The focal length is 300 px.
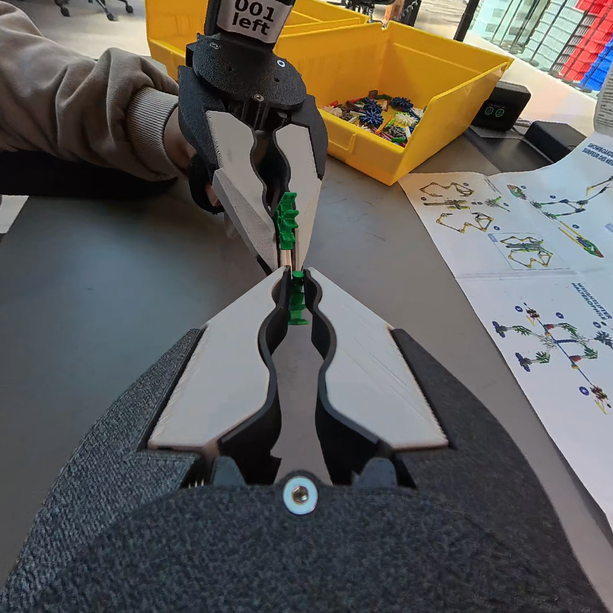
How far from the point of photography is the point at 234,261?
269 mm

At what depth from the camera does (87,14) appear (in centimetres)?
287.0

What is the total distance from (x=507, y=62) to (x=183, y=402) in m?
0.616

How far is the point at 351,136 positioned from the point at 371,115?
0.167 m

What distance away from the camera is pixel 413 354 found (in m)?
0.088

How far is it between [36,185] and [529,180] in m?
0.585

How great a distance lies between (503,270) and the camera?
309mm

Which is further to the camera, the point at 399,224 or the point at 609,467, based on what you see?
the point at 399,224

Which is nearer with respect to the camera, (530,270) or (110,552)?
(110,552)

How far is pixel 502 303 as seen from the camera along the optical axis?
28.1 centimetres

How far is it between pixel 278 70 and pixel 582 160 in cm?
43.3

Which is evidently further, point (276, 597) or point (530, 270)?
point (530, 270)

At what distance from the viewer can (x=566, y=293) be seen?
299 millimetres

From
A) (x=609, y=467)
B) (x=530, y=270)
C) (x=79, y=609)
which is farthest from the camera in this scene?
(x=530, y=270)

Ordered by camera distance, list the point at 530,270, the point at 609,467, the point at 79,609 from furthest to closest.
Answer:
1. the point at 530,270
2. the point at 609,467
3. the point at 79,609

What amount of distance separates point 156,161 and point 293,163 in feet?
0.539

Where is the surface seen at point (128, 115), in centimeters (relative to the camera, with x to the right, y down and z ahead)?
(-15.6, -16.8, 25.8)

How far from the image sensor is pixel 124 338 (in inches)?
8.28

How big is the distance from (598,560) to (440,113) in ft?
1.281

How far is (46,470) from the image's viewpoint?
160 mm

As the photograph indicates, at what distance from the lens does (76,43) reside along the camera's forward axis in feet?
7.882

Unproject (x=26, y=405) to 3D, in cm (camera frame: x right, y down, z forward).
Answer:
(-16.7, 5.9, 17.6)

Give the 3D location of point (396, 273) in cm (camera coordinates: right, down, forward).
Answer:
(8.6, -3.3, 28.8)
